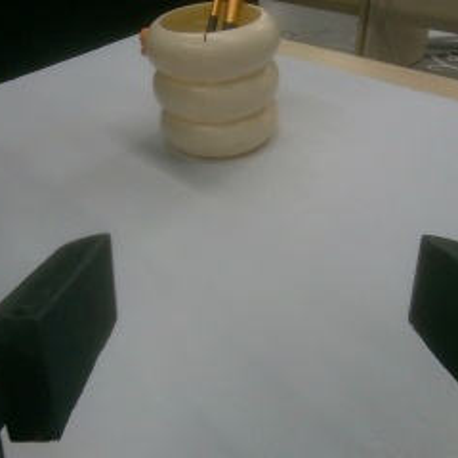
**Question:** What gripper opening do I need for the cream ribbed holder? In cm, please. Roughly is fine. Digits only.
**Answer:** 10

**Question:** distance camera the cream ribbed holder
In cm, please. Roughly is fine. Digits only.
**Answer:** 29

